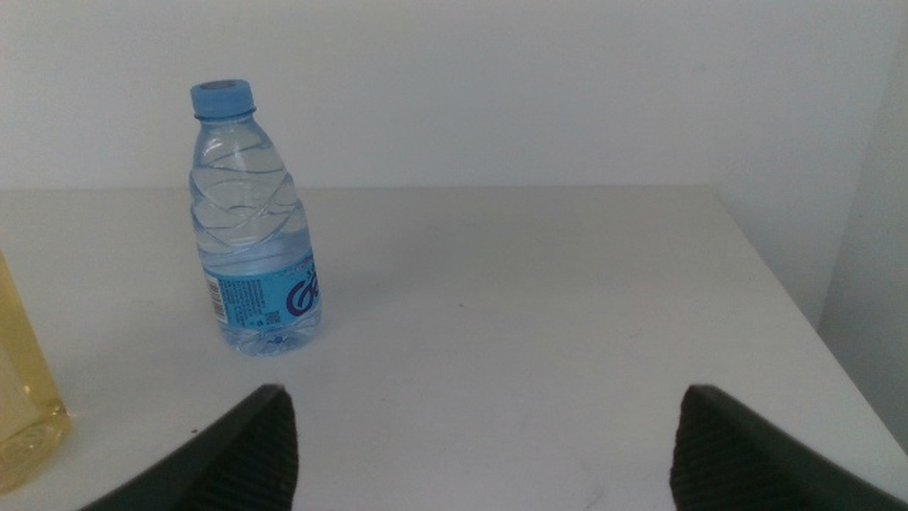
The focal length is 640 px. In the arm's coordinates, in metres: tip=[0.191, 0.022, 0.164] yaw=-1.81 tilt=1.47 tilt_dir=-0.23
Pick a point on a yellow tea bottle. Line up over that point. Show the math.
Yellow tea bottle: pixel (33, 412)
Where the gripper would land: below the image
Offset right in the image ~ -0.226 m
Offset up in the image ~ 0.162 m
Image right, in the arm's axes = (cos(yaw), sin(yaw)) = (cos(-1.81), sin(-1.81)) = (-0.237, -0.972)
Image up, in the arm's axes = (-sin(yaw), cos(yaw)) = (0.972, -0.237)
Move = offset right * image right + offset up * image up = -0.226 * (-0.237, -0.972) + 0.162 * (0.972, -0.237) = (0.211, 0.181) m
Target = tip + move = (0.191, 0.022) + (0.211, 0.181) = (0.402, 0.203) m
Distance to move = sqrt(0.211**2 + 0.181**2) = 0.278 m
Lined up to begin with (within 0.02 m)? 0.278 >= 0.02, so no
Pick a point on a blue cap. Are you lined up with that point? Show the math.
Blue cap: pixel (222, 98)
Where the gripper would land: below the image
Offset right in the image ~ -0.131 m
Offset up in the image ~ 0.246 m
Image right, in the arm's axes = (cos(yaw), sin(yaw)) = (cos(-1.81), sin(-1.81)) = (-0.237, -0.972)
Image up, in the arm's axes = (-sin(yaw), cos(yaw)) = (0.972, -0.237)
Move = offset right * image right + offset up * image up = -0.131 * (-0.237, -0.972) + 0.246 * (0.972, -0.237) = (0.270, 0.069) m
Target = tip + move = (0.191, 0.022) + (0.270, 0.069) = (0.461, 0.091) m
Distance to move = sqrt(0.270**2 + 0.069**2) = 0.279 m
Lined up (within 0.02 m)? 0.279 >= 0.02, so no
